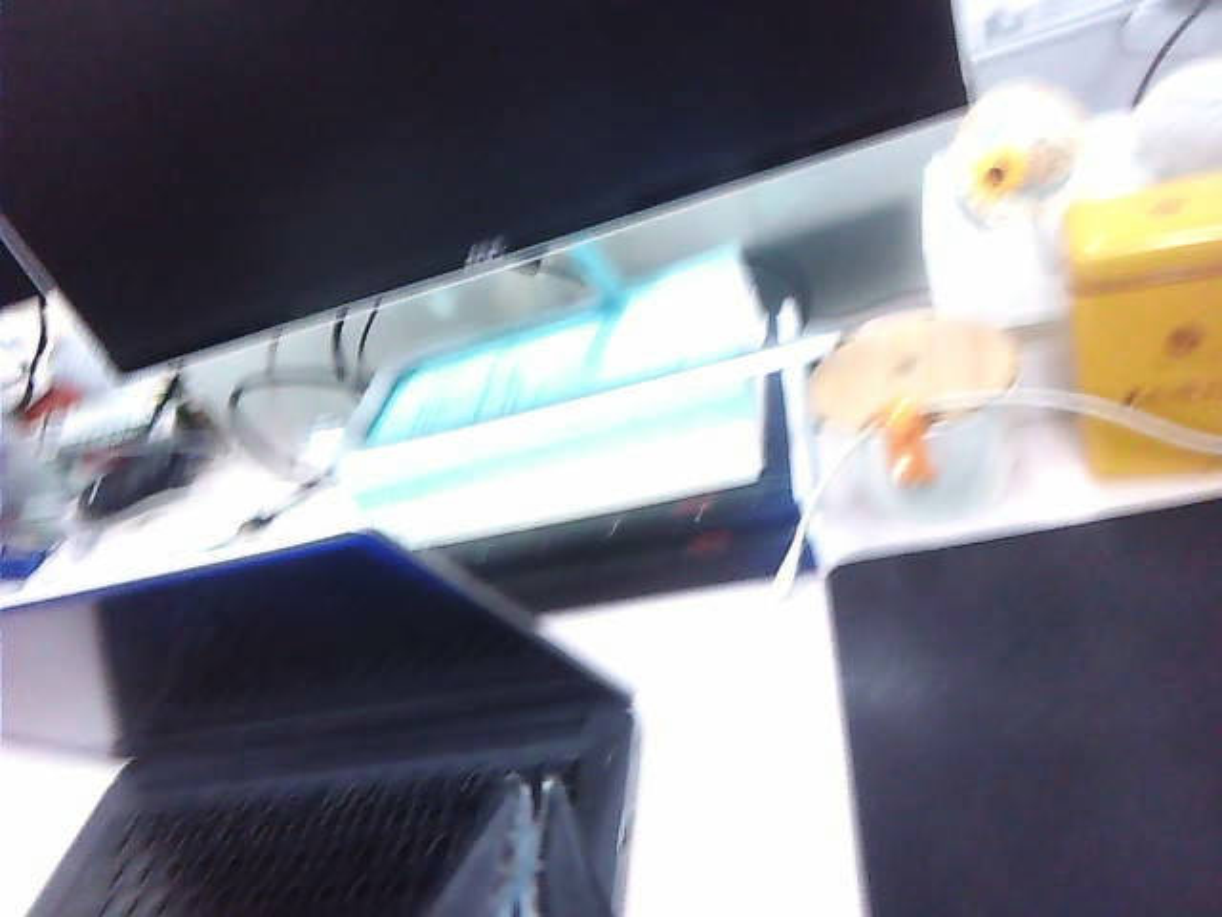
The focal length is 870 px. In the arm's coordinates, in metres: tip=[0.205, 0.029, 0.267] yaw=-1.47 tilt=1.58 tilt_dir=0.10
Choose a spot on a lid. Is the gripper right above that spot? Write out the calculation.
Lid: at (325, 650)
Where the gripper would land: below the picture
Gap right in the picture ≈ -0.153 m
Gap up in the picture ≈ 0.178 m
Picture right, in the arm's axes = (cos(yaw), sin(yaw)) = (cos(-1.47), sin(-1.47)) = (0.101, -0.995)
Picture up, in the arm's axes = (-sin(yaw), cos(yaw)) = (0.995, 0.101)
Move = gap right × picture right + gap up × picture up = -0.153 × (0.101, -0.995) + 0.178 × (0.995, 0.101) = (0.162, 0.170) m
New position = tip + move = (0.205, 0.029) + (0.162, 0.170) = (0.367, 0.199) m
Length of the move = √(0.162² + 0.170²) = 0.235 m
Lined up (within 0.02 m)? 0.235 ≥ 0.02, so no
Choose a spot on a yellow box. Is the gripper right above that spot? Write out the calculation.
Yellow box: at (1144, 325)
Where the gripper would land: below the picture
Gap right in the picture ≈ 0.198 m
Gap up in the picture ≈ 0.311 m
Picture right, in the arm's axes = (cos(yaw), sin(yaw)) = (cos(-1.47), sin(-1.47)) = (0.101, -0.995)
Picture up, in the arm's axes = (-sin(yaw), cos(yaw)) = (0.995, 0.101)
Move = gap right × picture right + gap up × picture up = 0.198 × (0.101, -0.995) + 0.311 × (0.995, 0.101) = (0.329, -0.166) m
New position = tip + move = (0.205, 0.029) + (0.329, -0.166) = (0.534, -0.137) m
Length of the move = √(0.329² + (-0.166)²) = 0.369 m
Lined up (within 0.02 m)? 0.369 ≥ 0.02, so no
